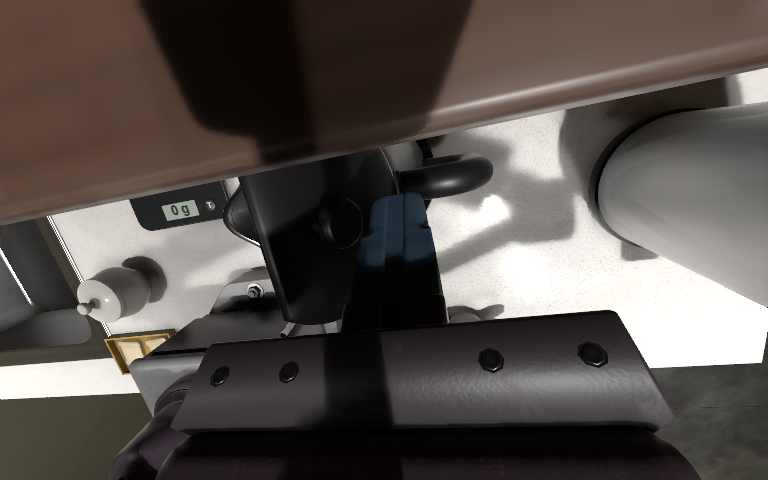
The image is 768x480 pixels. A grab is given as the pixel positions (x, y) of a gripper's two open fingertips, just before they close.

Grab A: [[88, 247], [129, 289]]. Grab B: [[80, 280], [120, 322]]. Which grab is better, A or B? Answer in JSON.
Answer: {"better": "B", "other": "finger_hits_object"}

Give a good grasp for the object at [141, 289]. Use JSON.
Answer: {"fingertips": [[86, 275], [121, 322]]}

